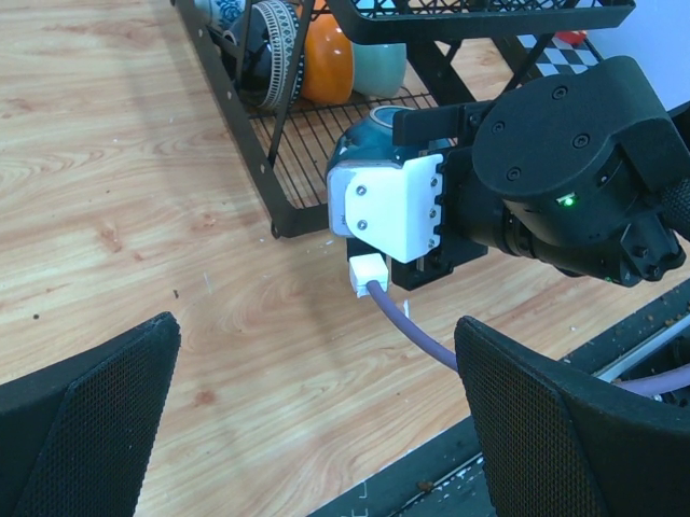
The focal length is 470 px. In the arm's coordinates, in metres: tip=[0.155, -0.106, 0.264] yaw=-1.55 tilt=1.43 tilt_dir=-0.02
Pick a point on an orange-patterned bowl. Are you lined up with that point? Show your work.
Orange-patterned bowl: pixel (327, 74)
Spot straight below the gripper: (234, 454)
Gap right in the picture ≈ 0.049 m
Gap up in the picture ≈ 0.365 m
Picture right, in the arm's axes = (cos(yaw), sin(yaw)) = (cos(-1.55), sin(-1.55)) = (0.021, -1.000)
Picture up, in the arm's axes = (-sin(yaw), cos(yaw)) = (1.000, 0.021)
Move = gap right · picture right + gap up · picture up = 0.049 · (0.021, -1.000) + 0.365 · (1.000, 0.021) = (0.366, -0.041) m
New position = tip + move = (0.155, -0.106) + (0.366, -0.041) = (0.521, -0.147) m
Distance to move = √(0.366² + (-0.041)²) = 0.368 m
Lined up (within 0.02 m)? 0.368 ≥ 0.02, so no
